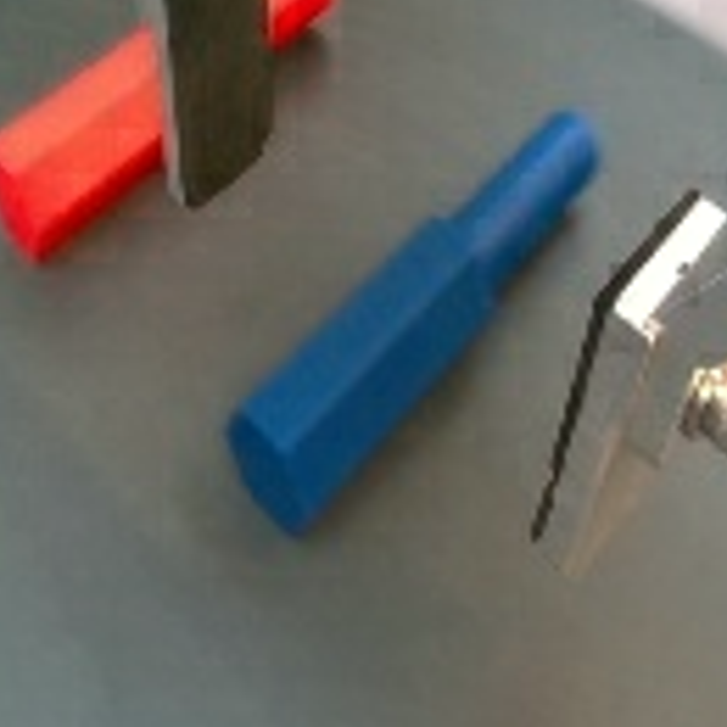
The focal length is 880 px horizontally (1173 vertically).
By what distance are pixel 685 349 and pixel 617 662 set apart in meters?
0.063

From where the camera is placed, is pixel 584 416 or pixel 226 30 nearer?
pixel 584 416

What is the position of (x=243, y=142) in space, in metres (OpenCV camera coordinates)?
(-0.024, -0.033, 0.180)

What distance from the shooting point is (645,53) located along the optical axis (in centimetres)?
25.1

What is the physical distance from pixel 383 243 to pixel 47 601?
0.098 meters

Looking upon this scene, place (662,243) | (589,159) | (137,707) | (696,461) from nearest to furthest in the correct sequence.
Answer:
(662,243) < (137,707) < (696,461) < (589,159)

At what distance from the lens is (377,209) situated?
21.6 centimetres

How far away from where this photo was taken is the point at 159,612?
157 mm

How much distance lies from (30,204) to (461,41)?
122 millimetres

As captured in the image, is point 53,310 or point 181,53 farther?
point 53,310

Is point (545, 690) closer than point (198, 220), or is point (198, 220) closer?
point (545, 690)

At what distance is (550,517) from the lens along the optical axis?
131 millimetres

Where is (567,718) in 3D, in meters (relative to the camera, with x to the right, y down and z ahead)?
(0.035, 0.046, 0.148)

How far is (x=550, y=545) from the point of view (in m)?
0.133

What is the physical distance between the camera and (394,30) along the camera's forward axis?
0.836ft

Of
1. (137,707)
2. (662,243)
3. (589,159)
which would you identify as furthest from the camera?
(589,159)

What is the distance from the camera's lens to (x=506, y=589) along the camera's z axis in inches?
6.36

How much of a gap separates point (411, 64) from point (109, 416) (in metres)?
0.115

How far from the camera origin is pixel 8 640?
0.504 ft

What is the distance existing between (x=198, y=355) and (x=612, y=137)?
115 millimetres

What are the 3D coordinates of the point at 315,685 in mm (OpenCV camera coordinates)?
(-8, 42, 151)

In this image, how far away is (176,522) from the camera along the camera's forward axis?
0.551 ft
